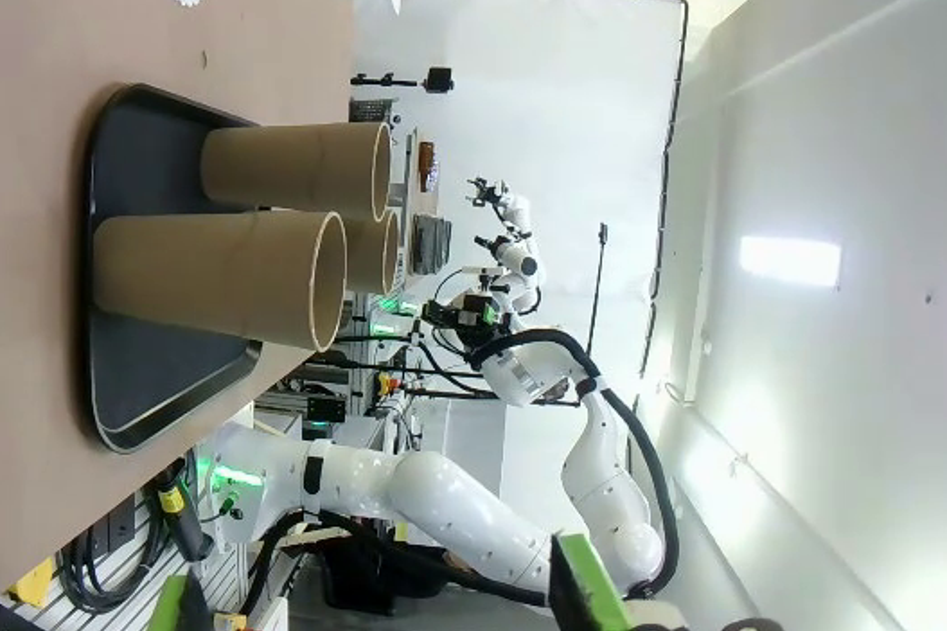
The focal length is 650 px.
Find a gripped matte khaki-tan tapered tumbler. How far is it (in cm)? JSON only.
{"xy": [259, 275], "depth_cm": 36.4}
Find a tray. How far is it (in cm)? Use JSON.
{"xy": [151, 371], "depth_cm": 49.5}
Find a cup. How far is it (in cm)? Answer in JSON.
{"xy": [371, 239], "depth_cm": 60.4}
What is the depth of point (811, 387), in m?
2.35
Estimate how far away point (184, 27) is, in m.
0.48
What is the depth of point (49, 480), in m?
0.37
